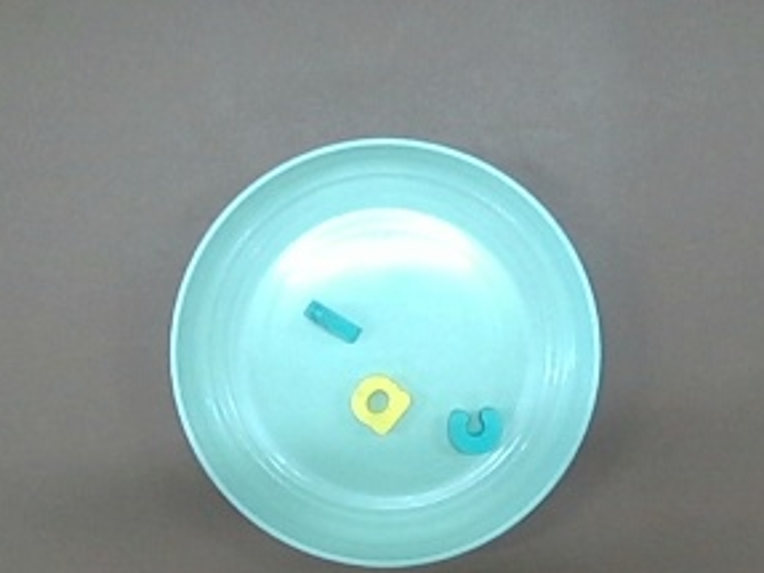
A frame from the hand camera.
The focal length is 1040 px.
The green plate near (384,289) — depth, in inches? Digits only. 19.3
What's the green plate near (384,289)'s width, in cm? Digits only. 19.7
